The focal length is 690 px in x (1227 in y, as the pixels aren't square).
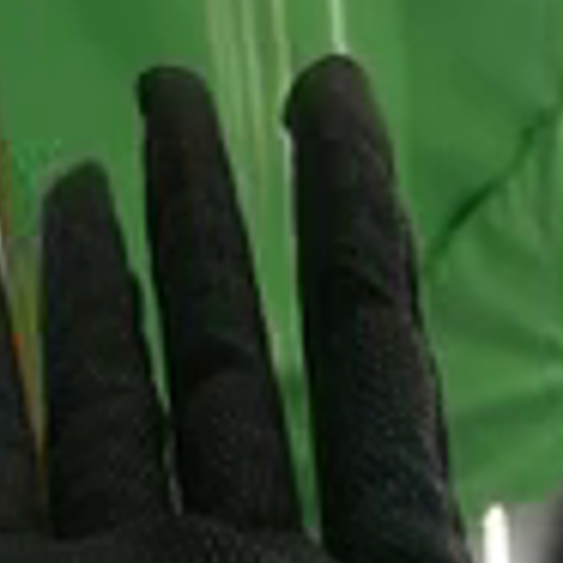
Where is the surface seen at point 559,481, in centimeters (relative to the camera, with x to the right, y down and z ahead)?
(54.1, 22.1, 147.8)

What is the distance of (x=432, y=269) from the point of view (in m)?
1.372

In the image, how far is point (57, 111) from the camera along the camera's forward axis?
1252mm

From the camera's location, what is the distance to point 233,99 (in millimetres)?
1301

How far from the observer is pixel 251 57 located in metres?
1.300

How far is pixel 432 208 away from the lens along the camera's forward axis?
1.369m

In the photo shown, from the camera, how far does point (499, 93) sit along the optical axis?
53.84 inches

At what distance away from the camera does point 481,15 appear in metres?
1.348

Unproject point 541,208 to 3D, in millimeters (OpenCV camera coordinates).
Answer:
(488, -81, 1410)

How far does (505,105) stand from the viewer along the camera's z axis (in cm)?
137.2

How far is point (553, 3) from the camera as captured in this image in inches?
53.66
